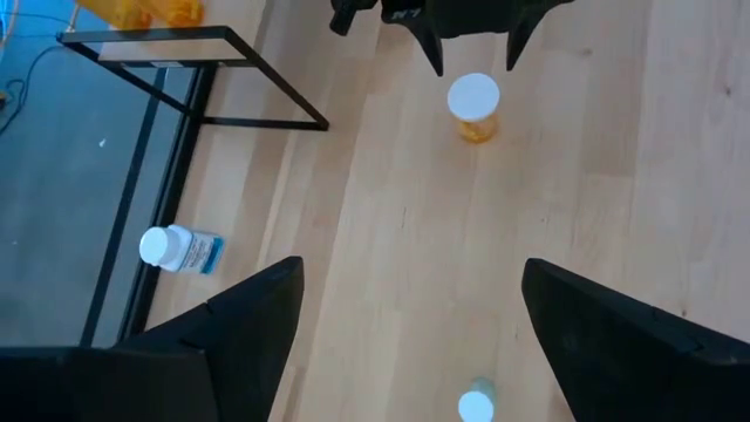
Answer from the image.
Query: After turning this image a quarter turn counterclockwise, is the white cap at column 475, row 89 above or below the white bottle at column 181, row 250?
Result: above
Query: If every pixel's x is replaced by the image width minus x, which side of the white cap at column 475, row 89 does the white bottle at column 181, row 250 land on, left or right?
Result: right
